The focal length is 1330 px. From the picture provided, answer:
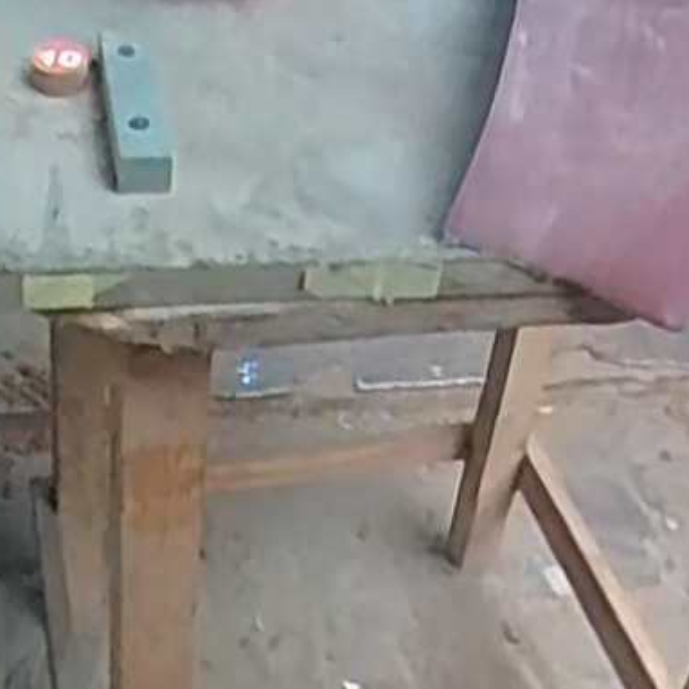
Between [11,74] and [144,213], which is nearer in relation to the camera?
[144,213]

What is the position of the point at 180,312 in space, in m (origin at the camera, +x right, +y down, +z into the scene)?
(-0.059, -0.012, 0.477)

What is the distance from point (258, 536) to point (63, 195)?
92.6 cm

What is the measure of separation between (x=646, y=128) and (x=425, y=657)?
0.873m

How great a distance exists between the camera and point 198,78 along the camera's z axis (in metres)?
0.569

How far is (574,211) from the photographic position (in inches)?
19.87

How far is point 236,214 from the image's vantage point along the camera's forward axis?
1.637 feet

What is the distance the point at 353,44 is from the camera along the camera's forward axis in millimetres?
614

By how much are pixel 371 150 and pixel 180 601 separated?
0.277 meters

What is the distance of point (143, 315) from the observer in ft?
1.561

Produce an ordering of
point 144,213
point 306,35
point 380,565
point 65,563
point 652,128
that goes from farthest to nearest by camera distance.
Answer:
point 380,565
point 65,563
point 306,35
point 652,128
point 144,213

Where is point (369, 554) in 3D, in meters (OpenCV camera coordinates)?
(0.026, 0.219, 1.390)

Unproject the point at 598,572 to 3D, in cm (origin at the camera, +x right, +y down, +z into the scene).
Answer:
(22.7, 20.5, 121.1)

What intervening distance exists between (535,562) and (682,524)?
0.178 meters

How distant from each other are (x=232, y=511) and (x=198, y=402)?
801 millimetres

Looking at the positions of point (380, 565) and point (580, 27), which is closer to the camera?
point (580, 27)

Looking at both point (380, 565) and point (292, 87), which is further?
point (380, 565)

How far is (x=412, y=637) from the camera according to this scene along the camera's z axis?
133.2cm

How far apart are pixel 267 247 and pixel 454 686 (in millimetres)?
901

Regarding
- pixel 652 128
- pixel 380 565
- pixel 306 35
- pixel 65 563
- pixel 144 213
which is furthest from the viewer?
pixel 380 565

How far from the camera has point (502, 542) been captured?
1444 mm

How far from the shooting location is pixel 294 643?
129.7 centimetres

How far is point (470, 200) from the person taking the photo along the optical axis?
491 millimetres
